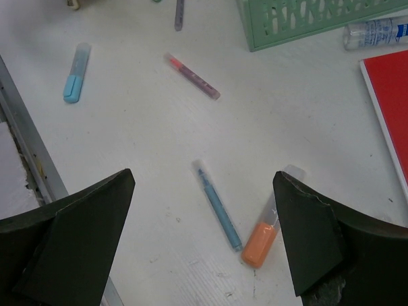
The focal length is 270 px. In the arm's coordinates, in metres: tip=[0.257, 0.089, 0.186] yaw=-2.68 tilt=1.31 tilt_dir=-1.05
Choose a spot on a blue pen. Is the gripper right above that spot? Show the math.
Blue pen: pixel (218, 205)
Where the gripper would land: (240, 222)
Gap right in the image ≈ -0.024 m
Gap up in the image ≈ 0.020 m
Image right, in the arm's axes = (cos(yaw), sin(yaw)) = (cos(-2.68), sin(-2.68)) = (-0.895, -0.445)
Image up, in the arm's axes = (-sin(yaw), cos(yaw)) = (0.445, -0.895)
Move = gap right * image right + gap up * image up = -0.024 * (-0.895, -0.445) + 0.020 * (0.445, -0.895) = (0.030, -0.007) m
Target = tip + move = (0.257, 0.089) + (0.030, -0.007) = (0.287, 0.082) m
Length of the move = sqrt(0.030^2 + (-0.007)^2) = 0.031 m
Lined up (within 0.02 m)? 0.031 >= 0.02, so no
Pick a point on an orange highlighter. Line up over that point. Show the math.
Orange highlighter: pixel (268, 228)
Where the gripper would land: (240, 222)
Gap right in the image ≈ 0.031 m
Gap up in the image ≈ -0.009 m
Image right, in the arm's axes = (cos(yaw), sin(yaw)) = (cos(-2.68), sin(-2.68)) = (-0.895, -0.445)
Image up, in the arm's axes = (-sin(yaw), cos(yaw)) = (0.445, -0.895)
Move = gap right * image right + gap up * image up = 0.031 * (-0.895, -0.445) + (-0.009) * (0.445, -0.895) = (-0.032, -0.006) m
Target = tip + move = (0.257, 0.089) + (-0.032, -0.006) = (0.225, 0.083) m
Length of the move = sqrt((-0.032)^2 + (-0.006)^2) = 0.033 m
Lined up before the move (within 0.02 m)? 0.033 >= 0.02, so no
